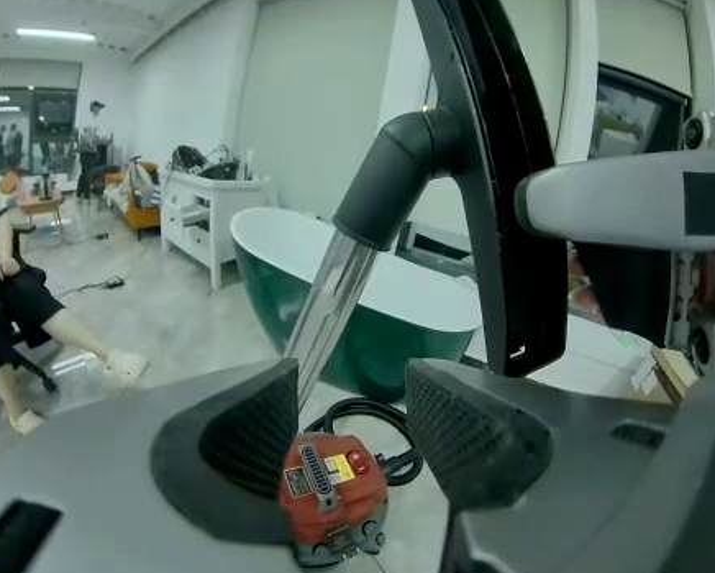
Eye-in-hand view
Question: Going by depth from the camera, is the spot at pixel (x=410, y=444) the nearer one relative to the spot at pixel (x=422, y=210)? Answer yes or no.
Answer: Yes.

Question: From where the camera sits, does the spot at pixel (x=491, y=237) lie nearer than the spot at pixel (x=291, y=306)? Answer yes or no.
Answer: Yes.

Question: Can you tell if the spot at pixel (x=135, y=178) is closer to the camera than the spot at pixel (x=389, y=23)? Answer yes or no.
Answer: No.

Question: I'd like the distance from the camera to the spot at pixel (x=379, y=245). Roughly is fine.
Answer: 13 cm.

